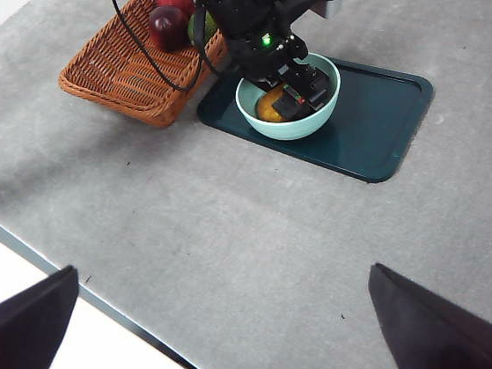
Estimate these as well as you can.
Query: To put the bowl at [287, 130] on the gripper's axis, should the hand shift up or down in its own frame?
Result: It's down in the gripper's frame.
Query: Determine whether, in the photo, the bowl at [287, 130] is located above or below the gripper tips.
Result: The bowl at [287, 130] appears above the gripper tips in the photo.
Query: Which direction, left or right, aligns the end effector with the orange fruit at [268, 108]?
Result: From what I can see, right.
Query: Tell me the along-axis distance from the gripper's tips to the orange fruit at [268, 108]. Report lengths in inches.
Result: Roughly 14.5 in.
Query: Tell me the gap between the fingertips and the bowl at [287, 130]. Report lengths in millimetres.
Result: 340 mm away.
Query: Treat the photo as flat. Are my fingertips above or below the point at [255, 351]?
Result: In the photo, the fingertips are above the point at [255, 351].
